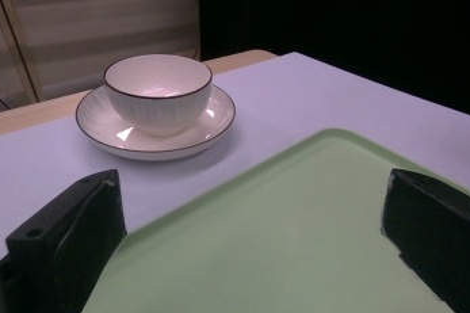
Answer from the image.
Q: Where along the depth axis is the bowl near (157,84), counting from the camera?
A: 0.36 meters.
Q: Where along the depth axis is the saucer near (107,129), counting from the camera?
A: 0.34 meters.
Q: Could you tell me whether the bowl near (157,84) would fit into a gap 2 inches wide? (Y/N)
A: N.
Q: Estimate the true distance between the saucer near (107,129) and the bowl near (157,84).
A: 0.08 meters.
